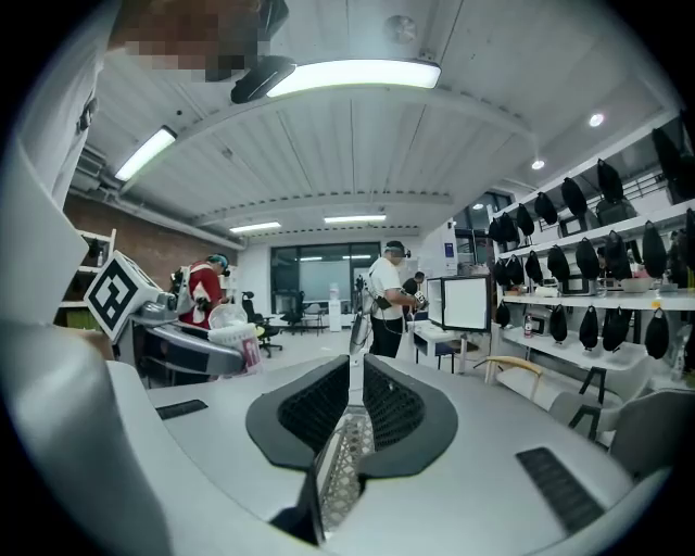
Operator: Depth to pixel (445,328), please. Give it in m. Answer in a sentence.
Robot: Looking through the camera, pixel (445,328) is about 1.25 m away.
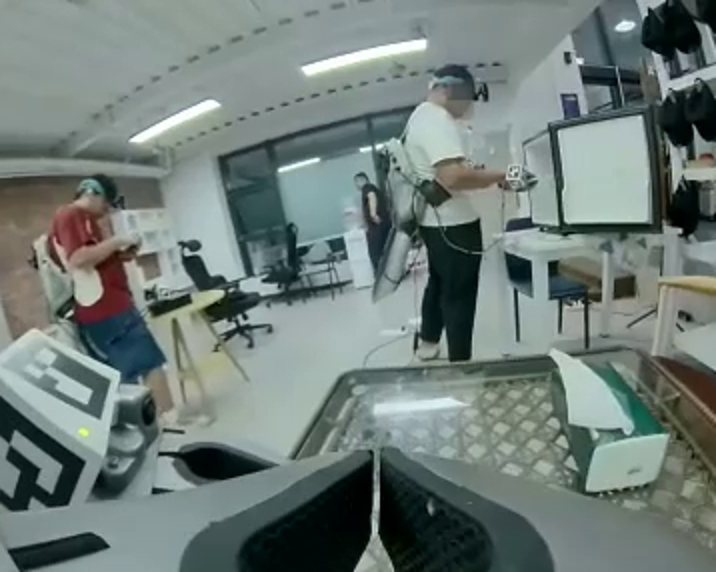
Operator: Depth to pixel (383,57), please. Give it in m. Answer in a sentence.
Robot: Looking through the camera, pixel (383,57) is about 3.11 m away.
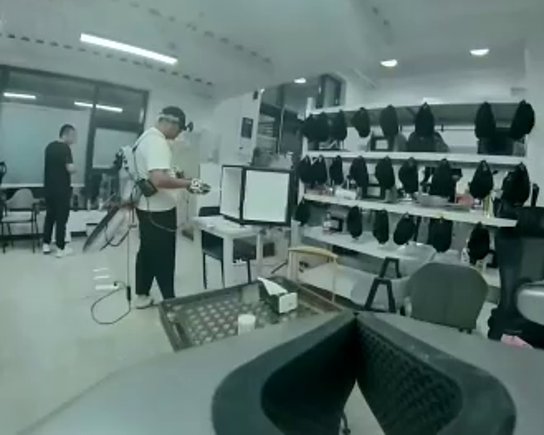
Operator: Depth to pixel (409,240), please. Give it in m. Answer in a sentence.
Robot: Looking through the camera, pixel (409,240) is about 1.62 m away.
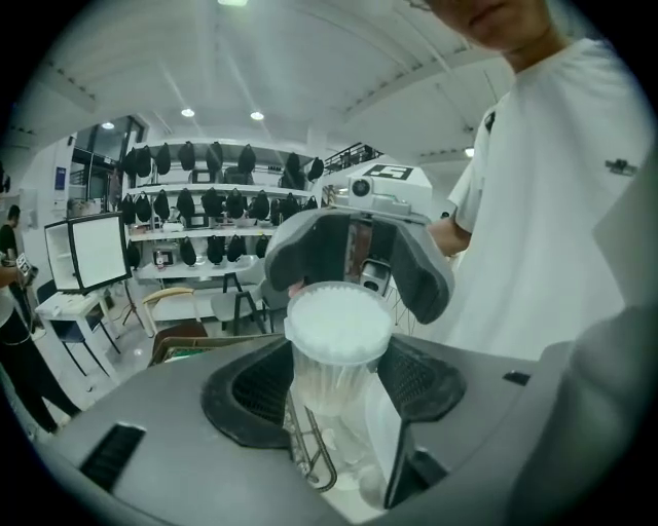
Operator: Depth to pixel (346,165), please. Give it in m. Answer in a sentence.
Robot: Looking through the camera, pixel (346,165) is about 5.43 m away.
